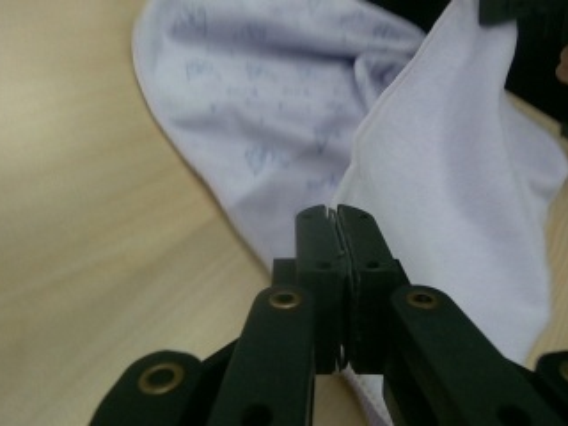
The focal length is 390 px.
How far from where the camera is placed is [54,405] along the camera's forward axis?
146mm

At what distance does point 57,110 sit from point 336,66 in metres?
0.255

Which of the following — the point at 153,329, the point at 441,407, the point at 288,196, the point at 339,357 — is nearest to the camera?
the point at 441,407

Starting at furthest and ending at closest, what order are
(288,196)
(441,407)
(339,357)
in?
(288,196)
(339,357)
(441,407)

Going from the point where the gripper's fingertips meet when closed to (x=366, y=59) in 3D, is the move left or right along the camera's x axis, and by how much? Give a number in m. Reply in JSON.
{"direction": "right", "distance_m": 0.073}

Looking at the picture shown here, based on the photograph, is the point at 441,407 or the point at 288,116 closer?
the point at 441,407

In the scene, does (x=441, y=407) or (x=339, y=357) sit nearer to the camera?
(x=441, y=407)

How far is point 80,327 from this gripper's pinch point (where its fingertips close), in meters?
0.120

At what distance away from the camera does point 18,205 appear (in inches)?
7.65

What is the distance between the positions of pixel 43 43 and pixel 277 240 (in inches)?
9.02

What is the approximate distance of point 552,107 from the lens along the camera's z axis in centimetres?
54.5

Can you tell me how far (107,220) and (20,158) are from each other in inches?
2.43

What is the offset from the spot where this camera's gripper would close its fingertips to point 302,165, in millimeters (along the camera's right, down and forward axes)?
(0, -40, 154)

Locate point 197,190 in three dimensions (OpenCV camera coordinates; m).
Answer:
(-0.052, -0.013, 0.235)

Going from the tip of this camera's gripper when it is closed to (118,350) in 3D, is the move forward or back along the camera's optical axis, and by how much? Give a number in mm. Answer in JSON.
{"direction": "forward", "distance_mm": 51}

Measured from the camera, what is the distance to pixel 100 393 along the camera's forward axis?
0.152 meters

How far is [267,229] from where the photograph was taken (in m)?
0.223

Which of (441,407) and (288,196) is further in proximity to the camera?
(288,196)

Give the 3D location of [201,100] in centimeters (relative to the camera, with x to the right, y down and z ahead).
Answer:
(-6.0, -8.3, 28.4)

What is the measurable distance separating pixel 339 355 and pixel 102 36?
0.327 metres

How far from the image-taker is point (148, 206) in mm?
217

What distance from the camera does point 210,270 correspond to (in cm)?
20.3

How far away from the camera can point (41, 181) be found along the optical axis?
20.7 cm

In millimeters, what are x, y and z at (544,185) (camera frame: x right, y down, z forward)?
(247, -26, 357)

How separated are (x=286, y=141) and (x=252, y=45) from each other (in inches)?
5.03

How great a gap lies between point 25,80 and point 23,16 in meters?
0.082

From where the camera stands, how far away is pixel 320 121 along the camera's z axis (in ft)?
1.004
